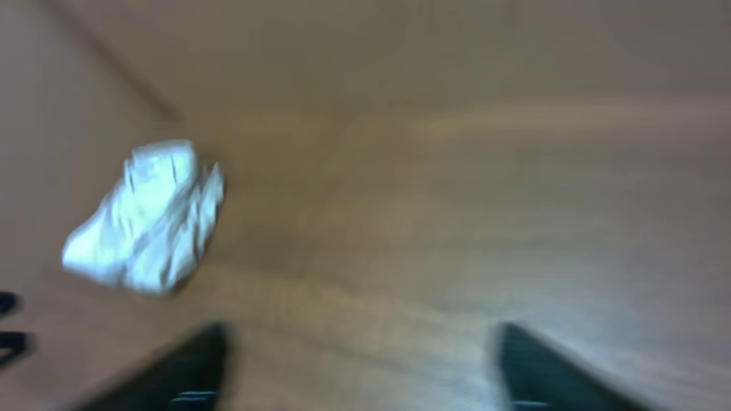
In the depth comparison of the spot at (151,234) and the spot at (451,391), the closer one is the spot at (451,391).
Ranking the spot at (679,281) and the spot at (194,317) by depth, the farther comes out as the spot at (194,317).
The spot at (86,133) is at a depth of 88.8 cm.
The spot at (679,281) and the spot at (151,234) sit about 76.9 cm from each other.
